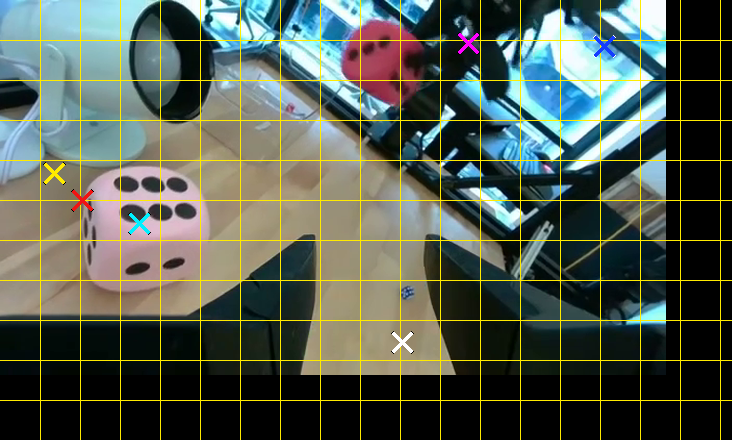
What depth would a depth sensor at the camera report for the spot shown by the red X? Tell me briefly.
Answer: 35.6 centimetres from the camera.
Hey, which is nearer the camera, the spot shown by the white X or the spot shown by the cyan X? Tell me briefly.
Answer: The spot shown by the cyan X is closer.
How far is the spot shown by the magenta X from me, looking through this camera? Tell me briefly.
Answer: Looks like 40.1 centimetres.
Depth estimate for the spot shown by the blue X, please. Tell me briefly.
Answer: Around 294.7 centimetres.
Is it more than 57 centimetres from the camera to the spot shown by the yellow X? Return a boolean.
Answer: false
